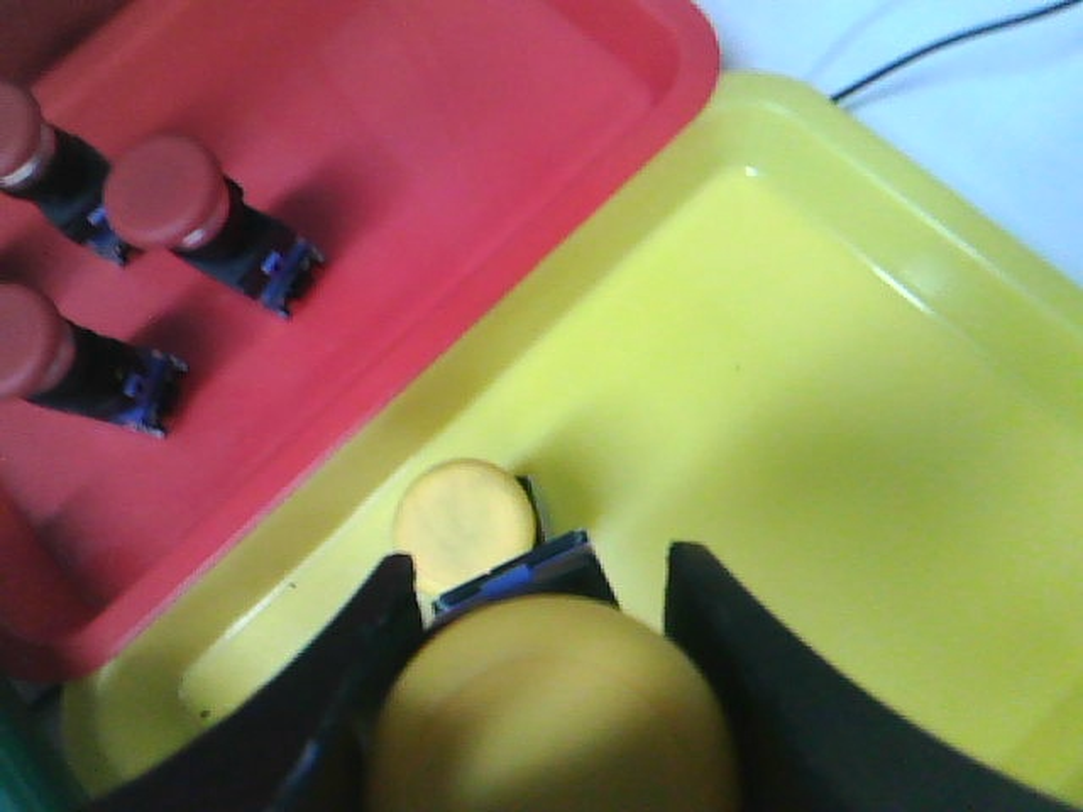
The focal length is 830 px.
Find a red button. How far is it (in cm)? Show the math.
Pixel: (166, 195)
Opposite edges: (105, 192), (227, 192)
Span in pixels = 227 - 105 = 122 px
Physical span: about 3.7 cm
Distance from the camera = focal length * physical span / span in pixels = 830 * 3.7 / 122 = 25.2 cm
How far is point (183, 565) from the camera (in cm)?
27.2
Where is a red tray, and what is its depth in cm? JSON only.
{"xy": [434, 139], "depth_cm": 33.0}
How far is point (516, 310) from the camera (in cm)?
28.9
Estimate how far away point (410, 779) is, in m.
0.080
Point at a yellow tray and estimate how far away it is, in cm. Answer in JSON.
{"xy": [787, 359], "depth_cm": 28.8}
